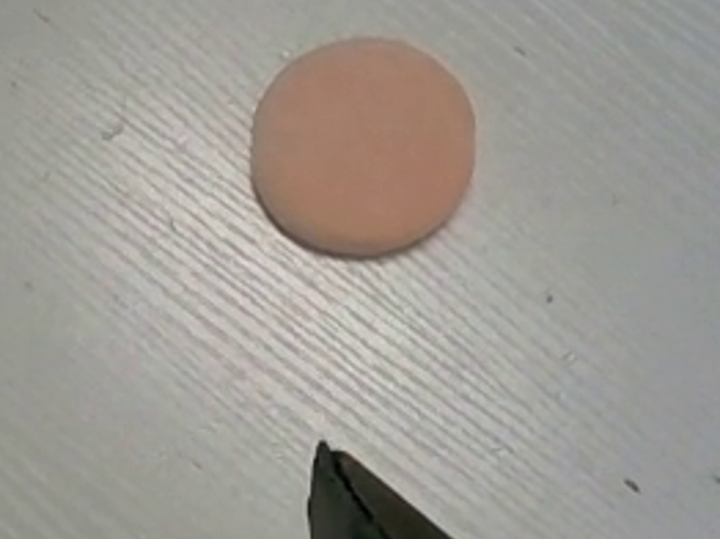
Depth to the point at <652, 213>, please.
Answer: 0.303 m from the camera.
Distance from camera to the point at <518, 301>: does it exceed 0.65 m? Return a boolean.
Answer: false
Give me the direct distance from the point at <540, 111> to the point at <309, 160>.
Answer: The distance is about 0.064 m.
